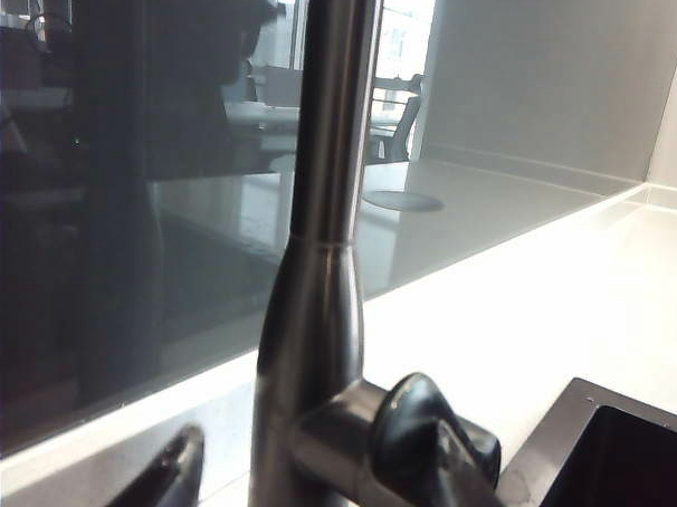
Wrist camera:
the faucet at x=339, y=440 camera distance (metres) = 0.165
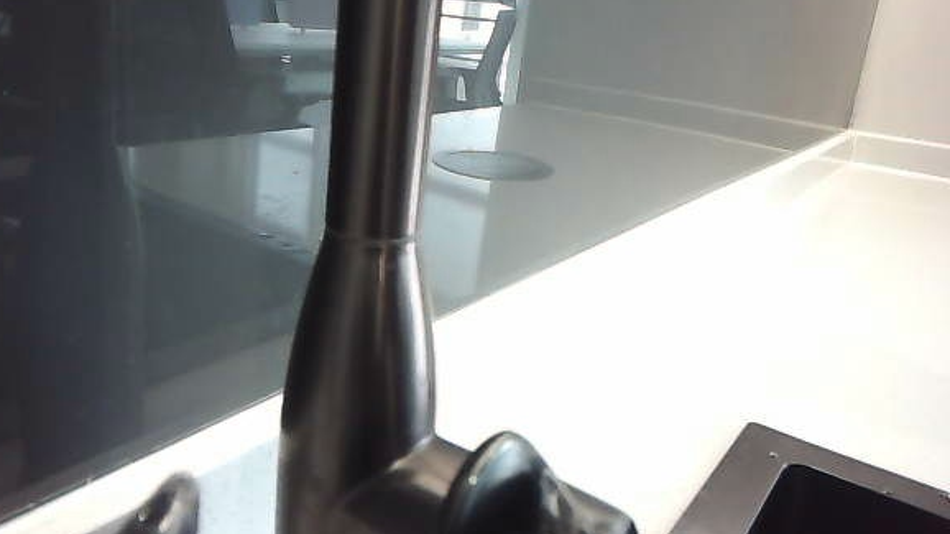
the tall steel faucet at x=388, y=510 camera distance (metres) = 0.171
